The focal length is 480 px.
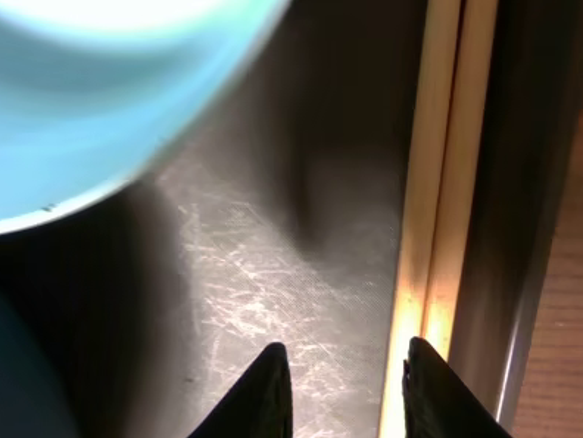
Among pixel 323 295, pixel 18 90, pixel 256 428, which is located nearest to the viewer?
pixel 256 428

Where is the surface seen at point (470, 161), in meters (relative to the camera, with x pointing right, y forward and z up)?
(0.041, 0.105, 0.013)

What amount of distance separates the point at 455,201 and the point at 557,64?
38 millimetres

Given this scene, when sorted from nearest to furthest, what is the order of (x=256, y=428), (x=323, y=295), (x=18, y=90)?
(x=256, y=428) < (x=18, y=90) < (x=323, y=295)

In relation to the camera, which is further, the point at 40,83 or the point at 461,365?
the point at 461,365

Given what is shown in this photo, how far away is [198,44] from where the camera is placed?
10.2cm

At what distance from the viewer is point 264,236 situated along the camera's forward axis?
0.119 meters

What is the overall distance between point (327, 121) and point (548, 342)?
83mm

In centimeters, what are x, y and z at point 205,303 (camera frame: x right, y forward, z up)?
(-2.2, 12.6, -2.1)

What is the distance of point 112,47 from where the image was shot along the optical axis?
0.105 metres

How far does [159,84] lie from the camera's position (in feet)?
0.331

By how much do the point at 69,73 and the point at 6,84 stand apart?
0.47 inches

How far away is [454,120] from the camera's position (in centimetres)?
10.3

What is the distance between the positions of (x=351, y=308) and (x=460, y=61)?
6.5 centimetres

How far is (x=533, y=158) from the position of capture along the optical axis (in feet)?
0.353

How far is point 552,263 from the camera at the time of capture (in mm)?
115

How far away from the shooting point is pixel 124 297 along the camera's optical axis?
0.419 feet

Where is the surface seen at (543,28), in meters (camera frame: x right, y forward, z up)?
(0.056, 0.099, 0.042)

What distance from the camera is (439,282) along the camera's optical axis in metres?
0.111

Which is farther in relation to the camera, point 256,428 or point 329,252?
point 329,252

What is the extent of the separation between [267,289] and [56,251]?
0.053 metres

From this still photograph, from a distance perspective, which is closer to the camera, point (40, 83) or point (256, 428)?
point (256, 428)

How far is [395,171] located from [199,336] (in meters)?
0.067
